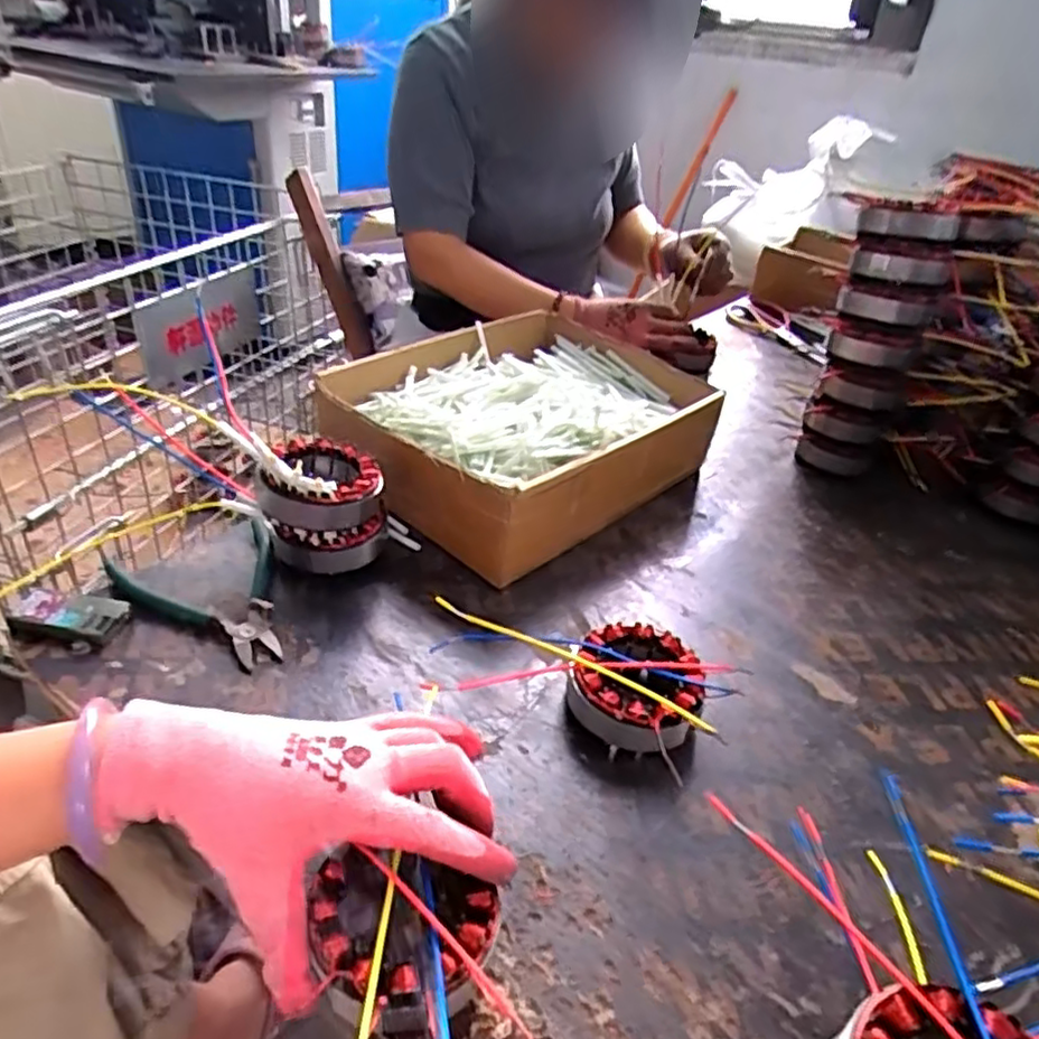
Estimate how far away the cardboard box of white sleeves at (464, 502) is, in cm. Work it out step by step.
Opposite edges: (313, 403), (723, 403)
True size across the view: about 39.3 cm
Apparent size = 723 - 313 = 410 px
Focal length: about 740 px
Depth = focal length * true size / apparent size = 740 * 39.3 / 410 = 70.9 cm
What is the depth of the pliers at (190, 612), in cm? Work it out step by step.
Opposite edges: (102, 563), (275, 563)
True size across the view: about 12.2 cm
Apparent size = 275 - 102 = 173 px
Depth = focal length * true size / apparent size = 740 * 12.2 / 173 = 52.2 cm
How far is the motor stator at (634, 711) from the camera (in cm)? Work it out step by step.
Opposite edges: (565, 689), (705, 689)
True size across the view: about 9.1 cm
Apparent size = 705 - 565 = 140 px
Depth = focal length * true size / apparent size = 740 * 9.1 / 140 = 48.1 cm
